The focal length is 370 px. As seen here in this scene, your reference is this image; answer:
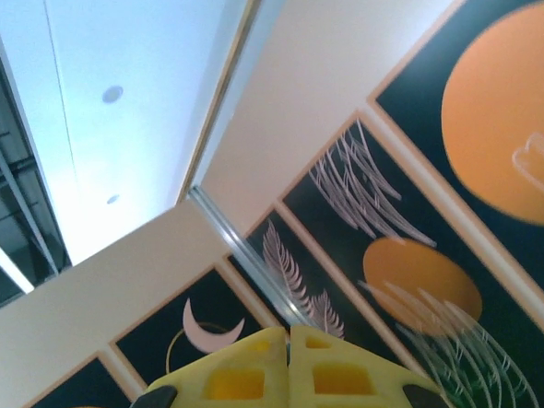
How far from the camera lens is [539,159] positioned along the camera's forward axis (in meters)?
0.427

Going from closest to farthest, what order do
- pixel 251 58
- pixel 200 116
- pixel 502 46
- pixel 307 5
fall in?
pixel 502 46, pixel 307 5, pixel 251 58, pixel 200 116

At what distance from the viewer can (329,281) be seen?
0.862 metres

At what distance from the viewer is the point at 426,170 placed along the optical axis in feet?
1.777

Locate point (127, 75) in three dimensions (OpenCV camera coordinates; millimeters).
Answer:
(-851, -762, 2172)

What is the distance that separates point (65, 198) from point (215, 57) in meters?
1.578

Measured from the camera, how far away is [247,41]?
8.774ft

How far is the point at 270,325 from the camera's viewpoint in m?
1.008

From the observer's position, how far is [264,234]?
96.0cm

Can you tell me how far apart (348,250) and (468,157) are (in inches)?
13.13

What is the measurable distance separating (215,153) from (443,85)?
594mm

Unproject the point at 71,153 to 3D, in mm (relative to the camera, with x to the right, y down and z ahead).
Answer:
(-1326, -335, 2427)

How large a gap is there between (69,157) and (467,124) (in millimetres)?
2550

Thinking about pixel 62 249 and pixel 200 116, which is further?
pixel 62 249

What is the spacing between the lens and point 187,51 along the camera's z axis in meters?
2.346

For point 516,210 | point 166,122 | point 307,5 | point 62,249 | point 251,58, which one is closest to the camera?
point 516,210

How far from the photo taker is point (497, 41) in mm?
399

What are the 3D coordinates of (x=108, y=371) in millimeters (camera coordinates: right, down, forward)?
(-370, 380, 817)

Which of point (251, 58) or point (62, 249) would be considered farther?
point (62, 249)

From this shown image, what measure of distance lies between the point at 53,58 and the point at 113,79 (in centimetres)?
39.2

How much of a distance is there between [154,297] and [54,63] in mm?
1474

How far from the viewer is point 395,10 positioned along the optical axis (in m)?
0.461
